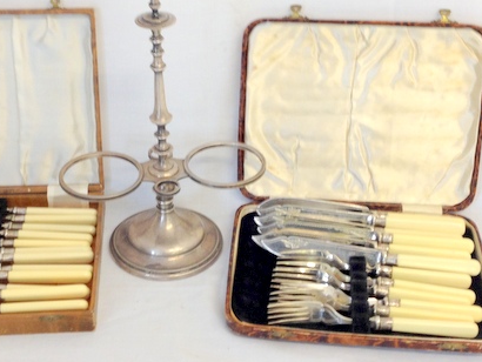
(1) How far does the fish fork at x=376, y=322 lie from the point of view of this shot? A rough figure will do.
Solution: 36 in
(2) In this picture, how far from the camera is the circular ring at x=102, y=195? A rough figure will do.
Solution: 37 in
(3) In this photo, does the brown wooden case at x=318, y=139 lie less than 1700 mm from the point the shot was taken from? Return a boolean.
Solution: true
